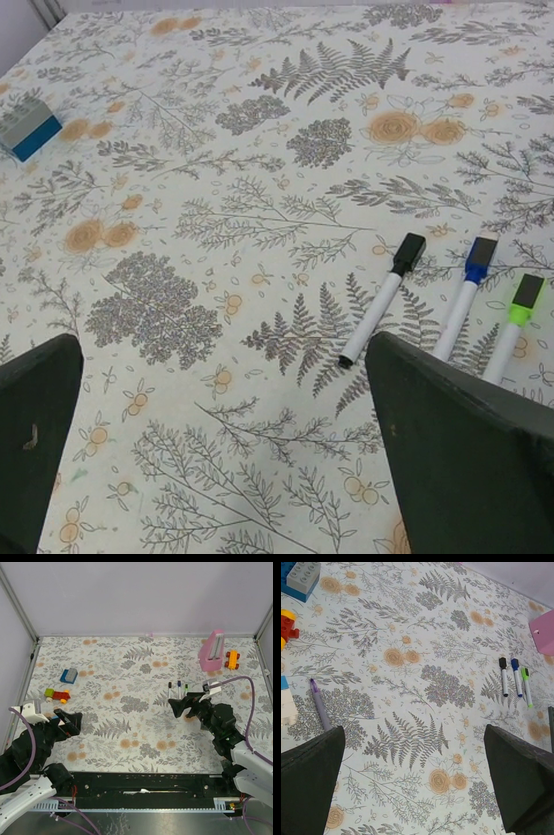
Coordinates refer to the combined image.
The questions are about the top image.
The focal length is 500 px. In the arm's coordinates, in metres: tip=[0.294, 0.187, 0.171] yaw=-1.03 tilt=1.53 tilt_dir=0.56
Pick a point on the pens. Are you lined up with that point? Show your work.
Pens: at (461, 302)
Where the gripper would land, going straight down: (323, 489)
Gap right in the picture ≈ 0.096 m
Gap up in the picture ≈ 0.098 m
Picture right, in the arm's axes = (cos(yaw), sin(yaw)) = (cos(-1.03), sin(-1.03)) = (0.515, -0.857)
Picture up, in the arm's axes = (-sin(yaw), cos(yaw)) = (0.857, 0.515)
Move = gap right × picture right + gap up × picture up = 0.096 × (0.515, -0.857) + 0.098 × (0.857, 0.515) = (0.133, -0.032) m
Target = tip + move = (0.294, 0.187) + (0.133, -0.032) = (0.427, 0.155) m
Length of the move = √(0.133² + (-0.032)²) = 0.137 m
Lined up (within 0.02 m)? 0.137 ≥ 0.02, so no
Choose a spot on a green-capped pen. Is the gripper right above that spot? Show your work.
Green-capped pen: at (513, 325)
Where the gripper would land, going straight down: (323, 489)
Gap right in the picture ≈ 0.118 m
Gap up in the picture ≈ 0.075 m
Picture right, in the arm's axes = (cos(yaw), sin(yaw)) = (cos(-1.03), sin(-1.03)) = (0.515, -0.857)
Picture up, in the arm's axes = (-sin(yaw), cos(yaw)) = (0.857, 0.515)
Move = gap right × picture right + gap up × picture up = 0.118 × (0.515, -0.857) + 0.075 × (0.857, 0.515) = (0.125, -0.063) m
Target = tip + move = (0.294, 0.187) + (0.125, -0.063) = (0.419, 0.124) m
Length of the move = √(0.125² + (-0.063)²) = 0.140 m
Lined up (within 0.02 m)? 0.140 ≥ 0.02, so no
